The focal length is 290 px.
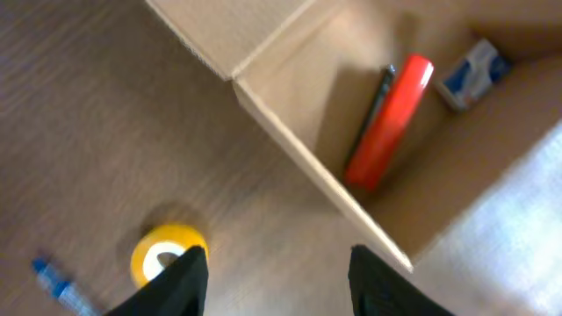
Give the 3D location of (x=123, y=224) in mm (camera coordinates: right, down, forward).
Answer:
(-129, 53, 230)

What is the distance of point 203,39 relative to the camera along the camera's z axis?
0.128m

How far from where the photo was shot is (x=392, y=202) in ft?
0.689

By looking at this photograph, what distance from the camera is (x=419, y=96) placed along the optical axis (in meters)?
0.201

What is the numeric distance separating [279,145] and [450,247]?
184 mm

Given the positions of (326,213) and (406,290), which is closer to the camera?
(406,290)

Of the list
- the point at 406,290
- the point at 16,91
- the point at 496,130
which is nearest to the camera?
the point at 406,290

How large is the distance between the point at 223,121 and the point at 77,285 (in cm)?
18.0

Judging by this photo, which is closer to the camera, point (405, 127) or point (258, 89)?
point (405, 127)

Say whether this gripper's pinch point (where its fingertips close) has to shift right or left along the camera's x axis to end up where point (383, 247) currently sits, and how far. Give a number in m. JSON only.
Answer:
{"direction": "right", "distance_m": 0.054}

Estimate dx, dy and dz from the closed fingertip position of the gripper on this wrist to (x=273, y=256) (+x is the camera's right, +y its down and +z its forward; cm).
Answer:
(-0.6, 5.0, 15.0)

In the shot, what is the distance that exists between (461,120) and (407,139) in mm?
42

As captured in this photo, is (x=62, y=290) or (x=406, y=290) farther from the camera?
(x=62, y=290)

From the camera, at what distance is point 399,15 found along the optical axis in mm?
236

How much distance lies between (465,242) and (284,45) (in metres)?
0.240

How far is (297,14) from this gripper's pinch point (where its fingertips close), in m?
0.107

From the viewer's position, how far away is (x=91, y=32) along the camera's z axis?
0.215 metres

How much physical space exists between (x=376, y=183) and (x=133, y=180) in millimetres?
193

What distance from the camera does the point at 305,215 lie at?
244 millimetres

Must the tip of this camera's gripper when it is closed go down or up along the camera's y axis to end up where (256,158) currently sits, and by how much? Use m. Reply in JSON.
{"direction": "up", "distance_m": 0.034}

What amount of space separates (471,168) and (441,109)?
0.093 meters

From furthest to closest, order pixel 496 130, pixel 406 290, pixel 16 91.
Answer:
pixel 16 91, pixel 496 130, pixel 406 290

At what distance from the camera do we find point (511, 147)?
0.156 metres

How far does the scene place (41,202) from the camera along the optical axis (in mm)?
223

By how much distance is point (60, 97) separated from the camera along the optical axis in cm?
21.7

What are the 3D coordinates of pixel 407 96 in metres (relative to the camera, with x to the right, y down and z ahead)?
(0.089, -0.044, 0.199)

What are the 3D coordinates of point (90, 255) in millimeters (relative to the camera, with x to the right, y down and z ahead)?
(-156, 79, 230)
